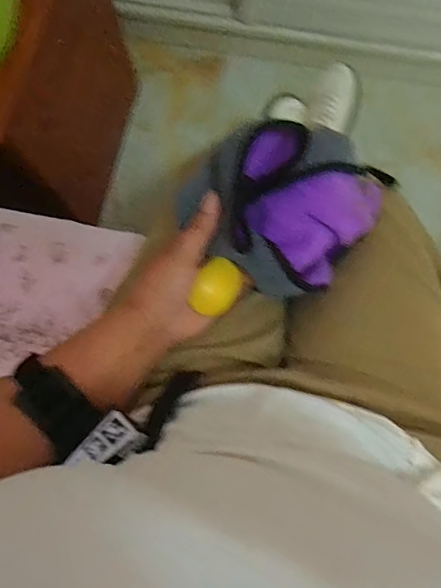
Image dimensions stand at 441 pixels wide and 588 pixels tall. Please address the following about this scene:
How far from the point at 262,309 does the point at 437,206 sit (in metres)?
0.833

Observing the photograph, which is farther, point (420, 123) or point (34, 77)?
point (420, 123)

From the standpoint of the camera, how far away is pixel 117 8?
0.966 metres

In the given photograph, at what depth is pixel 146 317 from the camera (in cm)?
36.1

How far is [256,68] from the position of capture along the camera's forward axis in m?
1.162

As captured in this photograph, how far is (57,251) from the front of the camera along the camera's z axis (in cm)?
55.2

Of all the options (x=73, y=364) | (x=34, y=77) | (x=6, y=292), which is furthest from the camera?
(x=34, y=77)

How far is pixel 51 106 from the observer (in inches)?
29.89

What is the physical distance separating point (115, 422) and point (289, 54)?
1.120m

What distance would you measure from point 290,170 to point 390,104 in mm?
1018

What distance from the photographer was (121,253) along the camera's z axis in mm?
551

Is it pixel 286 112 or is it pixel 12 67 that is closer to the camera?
pixel 12 67

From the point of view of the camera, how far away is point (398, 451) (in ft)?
0.974

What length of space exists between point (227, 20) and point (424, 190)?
626mm

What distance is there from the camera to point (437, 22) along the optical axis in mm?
1094

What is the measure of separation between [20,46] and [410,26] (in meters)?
0.936

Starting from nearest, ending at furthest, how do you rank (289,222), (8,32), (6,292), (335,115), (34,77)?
(289,222) < (6,292) < (8,32) < (34,77) < (335,115)

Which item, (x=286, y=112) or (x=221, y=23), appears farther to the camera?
(x=221, y=23)

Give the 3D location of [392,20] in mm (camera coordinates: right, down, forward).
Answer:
(422, -669, 1108)

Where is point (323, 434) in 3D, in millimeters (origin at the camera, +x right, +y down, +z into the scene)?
(68, 92, 298)

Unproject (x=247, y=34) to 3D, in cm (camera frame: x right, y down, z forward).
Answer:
(6.6, -63.8, 111.5)

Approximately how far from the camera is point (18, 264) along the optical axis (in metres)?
0.542

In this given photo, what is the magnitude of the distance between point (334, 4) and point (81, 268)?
0.966m
